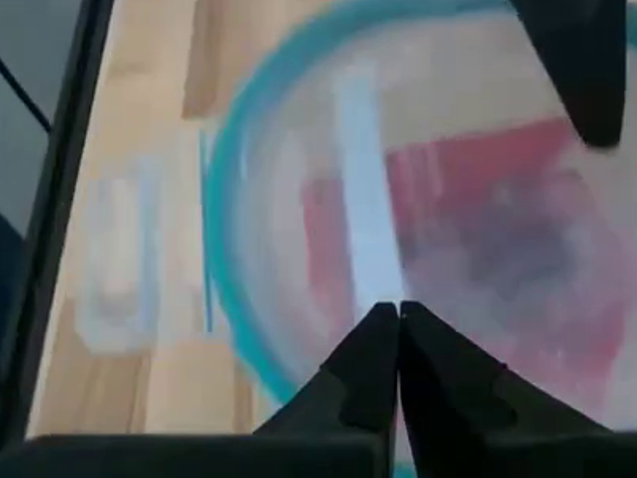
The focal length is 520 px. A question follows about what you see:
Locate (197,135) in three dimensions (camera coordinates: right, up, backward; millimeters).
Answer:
(-60, 52, -261)

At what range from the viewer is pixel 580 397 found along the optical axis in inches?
7.22

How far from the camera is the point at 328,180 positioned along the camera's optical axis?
23.7cm

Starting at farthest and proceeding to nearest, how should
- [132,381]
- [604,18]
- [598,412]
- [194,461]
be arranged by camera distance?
[132,381] > [598,412] > [604,18] > [194,461]

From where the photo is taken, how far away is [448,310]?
20.3 cm

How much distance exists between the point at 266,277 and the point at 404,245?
0.061 meters

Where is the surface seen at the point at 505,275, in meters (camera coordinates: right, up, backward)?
(0.076, -0.015, -0.204)

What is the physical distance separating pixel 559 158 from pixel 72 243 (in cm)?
22.7

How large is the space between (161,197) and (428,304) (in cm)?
13.5

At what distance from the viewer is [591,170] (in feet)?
0.706

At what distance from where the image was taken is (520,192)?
0.713 ft

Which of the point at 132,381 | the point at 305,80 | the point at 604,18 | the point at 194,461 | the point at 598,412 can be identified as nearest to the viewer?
the point at 194,461

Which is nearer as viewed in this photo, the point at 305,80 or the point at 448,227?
the point at 448,227

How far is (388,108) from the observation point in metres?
0.247

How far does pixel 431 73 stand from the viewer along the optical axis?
251 millimetres

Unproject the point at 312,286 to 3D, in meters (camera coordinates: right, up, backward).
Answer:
(-0.002, -0.020, -0.218)

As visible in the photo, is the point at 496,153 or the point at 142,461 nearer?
the point at 142,461

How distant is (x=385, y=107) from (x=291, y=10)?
8.6 centimetres

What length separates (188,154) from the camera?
0.843ft

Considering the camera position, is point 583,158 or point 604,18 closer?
point 604,18

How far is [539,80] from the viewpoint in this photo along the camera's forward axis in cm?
23.8

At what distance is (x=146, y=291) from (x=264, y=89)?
115 mm

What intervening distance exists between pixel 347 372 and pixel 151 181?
206 mm
